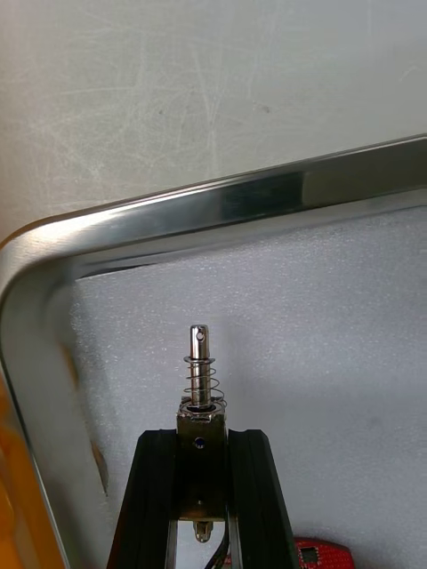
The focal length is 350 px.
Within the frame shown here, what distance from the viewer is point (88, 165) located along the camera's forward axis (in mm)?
124

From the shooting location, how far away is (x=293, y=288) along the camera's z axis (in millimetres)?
119

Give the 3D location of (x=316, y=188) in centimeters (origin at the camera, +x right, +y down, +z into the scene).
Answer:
(2.6, -2.1, 8.3)

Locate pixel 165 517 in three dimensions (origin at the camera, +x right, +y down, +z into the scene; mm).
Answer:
(-8, 50, 71)

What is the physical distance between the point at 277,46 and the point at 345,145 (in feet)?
0.122

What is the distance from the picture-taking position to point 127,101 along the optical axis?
4.64 inches

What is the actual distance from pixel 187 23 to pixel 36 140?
2.58 inches

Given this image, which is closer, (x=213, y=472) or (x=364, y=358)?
(x=213, y=472)

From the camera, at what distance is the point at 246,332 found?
0.124 m

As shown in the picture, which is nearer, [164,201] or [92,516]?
[164,201]

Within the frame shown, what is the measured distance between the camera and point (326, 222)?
0.370 feet

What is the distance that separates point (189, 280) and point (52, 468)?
8.2 cm

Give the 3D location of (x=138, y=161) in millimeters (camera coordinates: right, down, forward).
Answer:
(-23, -40, 121)

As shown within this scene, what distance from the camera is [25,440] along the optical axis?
115 millimetres

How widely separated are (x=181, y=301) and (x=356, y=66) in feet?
0.307

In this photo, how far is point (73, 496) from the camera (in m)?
0.129

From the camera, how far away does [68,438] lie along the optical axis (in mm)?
129

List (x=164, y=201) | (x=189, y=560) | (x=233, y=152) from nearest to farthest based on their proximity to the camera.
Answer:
(x=164, y=201), (x=233, y=152), (x=189, y=560)

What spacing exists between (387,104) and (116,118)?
0.087 meters

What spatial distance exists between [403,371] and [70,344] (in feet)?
0.391

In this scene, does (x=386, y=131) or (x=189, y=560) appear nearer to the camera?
(x=386, y=131)

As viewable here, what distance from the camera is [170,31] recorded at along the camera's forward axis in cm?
11.2

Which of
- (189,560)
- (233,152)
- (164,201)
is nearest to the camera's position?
(164,201)
